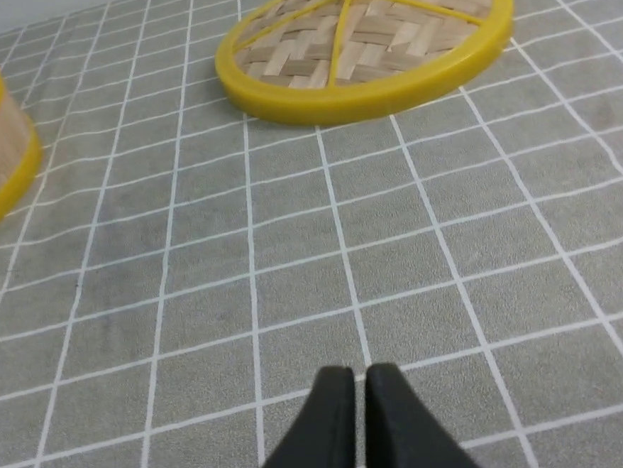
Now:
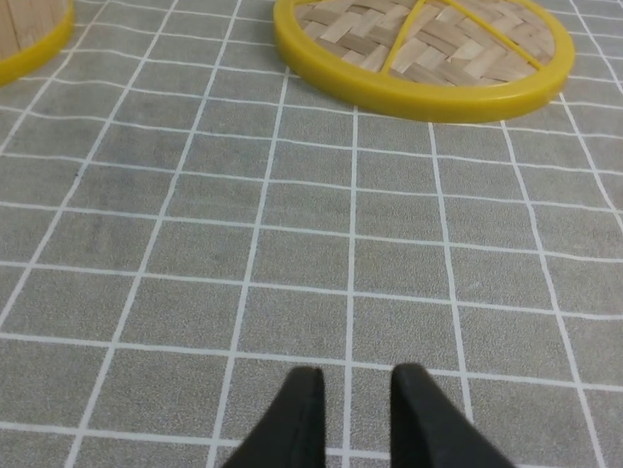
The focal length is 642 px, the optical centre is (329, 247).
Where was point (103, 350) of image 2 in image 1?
[140, 441]
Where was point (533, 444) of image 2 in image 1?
[572, 394]
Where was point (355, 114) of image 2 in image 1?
[318, 134]
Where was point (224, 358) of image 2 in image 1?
[252, 411]
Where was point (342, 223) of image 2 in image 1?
[331, 242]
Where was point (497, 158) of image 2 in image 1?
[464, 124]
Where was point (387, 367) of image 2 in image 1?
[409, 365]
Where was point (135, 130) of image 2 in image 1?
[119, 224]
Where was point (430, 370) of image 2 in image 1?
[451, 355]
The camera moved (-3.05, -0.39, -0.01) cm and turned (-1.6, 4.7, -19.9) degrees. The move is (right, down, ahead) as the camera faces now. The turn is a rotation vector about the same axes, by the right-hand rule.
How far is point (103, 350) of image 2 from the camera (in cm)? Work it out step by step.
Same point in image 1: (140, 441)
Lens distortion: small
Corrected for the turn = (140, 441) rotated by (1.6, -4.7, 19.9) degrees = (30, 341)
Shift in x = 30 − 103 = -73 px
Pixels from centre = 30 − 329 = -299 px
Depth = (focal length × move right − pixels from centre × move ahead) ÷ shift = (642 × (-3.05) − (-299) × (-0.01)) ÷ (-73) = (-1958.1 − 2.99) ÷ (-73) = -1961.09 ÷ (-73) = 26.9 cm
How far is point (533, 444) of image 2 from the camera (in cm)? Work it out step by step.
Same point in image 1: (572, 394)
Lens distortion: small
Corrected for the turn = (572, 394) rotated by (1.6, -4.7, 19.9) degrees = (454, 435)
Shift in x = 454 − 533 = -79 px
Pixels from centre = 454 − 329 = 125 px
Depth = (focal length × move right − pixels from centre × move ahead) ÷ shift = (642 × (-3.05) − 125 × (-0.01)) ÷ (-79) = (-1958.1 − (-1.25)) ÷ (-79) = -1956.85 ÷ (-79) = 24.8 cm
